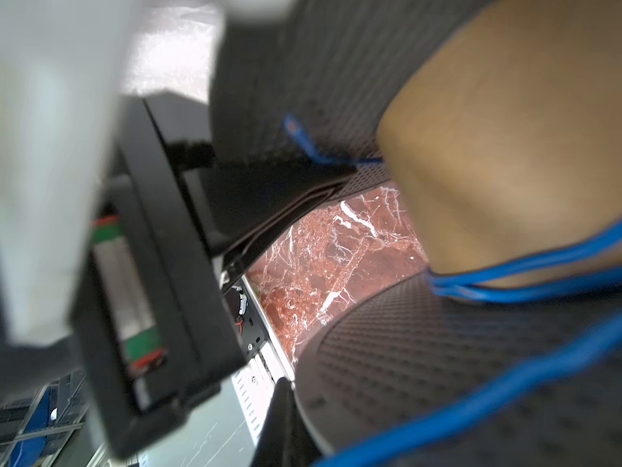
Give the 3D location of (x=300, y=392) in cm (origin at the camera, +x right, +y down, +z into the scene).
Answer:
(-0.3, 4.1, 7.5)

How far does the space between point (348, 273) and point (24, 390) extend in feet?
1.24

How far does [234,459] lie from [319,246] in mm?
365

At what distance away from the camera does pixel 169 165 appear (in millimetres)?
64

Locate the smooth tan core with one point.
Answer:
[519, 134]

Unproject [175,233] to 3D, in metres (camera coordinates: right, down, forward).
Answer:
(-0.030, 0.000, 0.058)

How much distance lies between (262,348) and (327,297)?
0.16m

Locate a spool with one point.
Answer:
[434,366]

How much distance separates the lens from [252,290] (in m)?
0.53

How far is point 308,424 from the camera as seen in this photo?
6.4 cm

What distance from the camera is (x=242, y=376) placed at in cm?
48.6

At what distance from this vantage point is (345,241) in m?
0.43

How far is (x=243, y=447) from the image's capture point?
1.473 ft

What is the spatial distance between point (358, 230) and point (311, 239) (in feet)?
0.29

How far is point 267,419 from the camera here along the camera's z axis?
72mm

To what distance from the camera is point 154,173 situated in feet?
0.20
